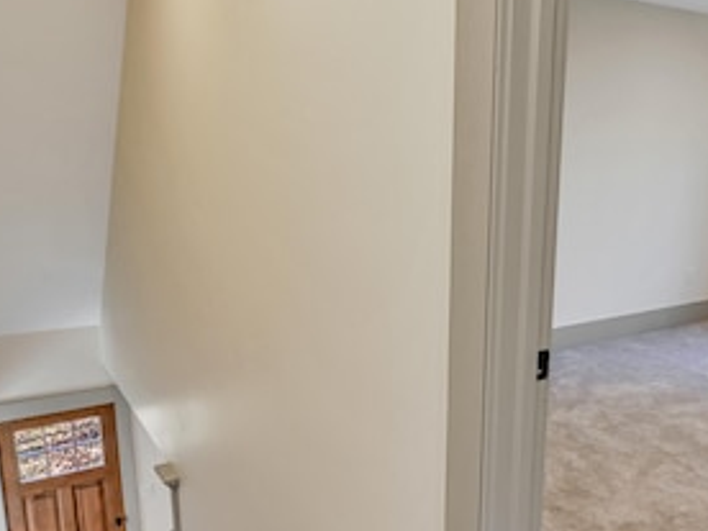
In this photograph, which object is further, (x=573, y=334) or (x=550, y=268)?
(x=573, y=334)

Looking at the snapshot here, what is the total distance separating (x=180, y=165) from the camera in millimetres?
2651

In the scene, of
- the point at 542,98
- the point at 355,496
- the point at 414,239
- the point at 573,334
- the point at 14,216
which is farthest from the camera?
the point at 573,334

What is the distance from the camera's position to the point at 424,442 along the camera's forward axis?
1.24m

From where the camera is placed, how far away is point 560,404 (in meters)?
3.67

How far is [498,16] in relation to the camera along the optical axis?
38.5 inches

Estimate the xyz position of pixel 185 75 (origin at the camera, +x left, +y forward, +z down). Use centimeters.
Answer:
(63, 249, -70)

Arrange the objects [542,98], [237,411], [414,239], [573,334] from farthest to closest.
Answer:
[573,334] → [237,411] → [414,239] → [542,98]

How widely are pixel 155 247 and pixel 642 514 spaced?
2.44 meters

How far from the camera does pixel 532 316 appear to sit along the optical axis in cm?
106

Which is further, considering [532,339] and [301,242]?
[301,242]

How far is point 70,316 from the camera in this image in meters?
4.63

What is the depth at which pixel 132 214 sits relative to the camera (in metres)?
3.51

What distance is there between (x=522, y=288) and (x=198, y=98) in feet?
5.54

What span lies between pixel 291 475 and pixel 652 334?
415cm

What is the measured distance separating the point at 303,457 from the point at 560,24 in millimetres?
1286

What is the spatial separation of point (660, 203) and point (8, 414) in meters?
5.31

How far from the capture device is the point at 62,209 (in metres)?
3.88

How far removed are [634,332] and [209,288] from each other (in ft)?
12.9

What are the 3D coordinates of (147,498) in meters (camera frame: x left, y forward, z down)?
(1.64, 5.10, 1.88)

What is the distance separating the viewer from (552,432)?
3310mm

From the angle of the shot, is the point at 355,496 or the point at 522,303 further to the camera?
the point at 355,496

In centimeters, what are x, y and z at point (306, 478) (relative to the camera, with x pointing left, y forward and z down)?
(13, 179, 61)
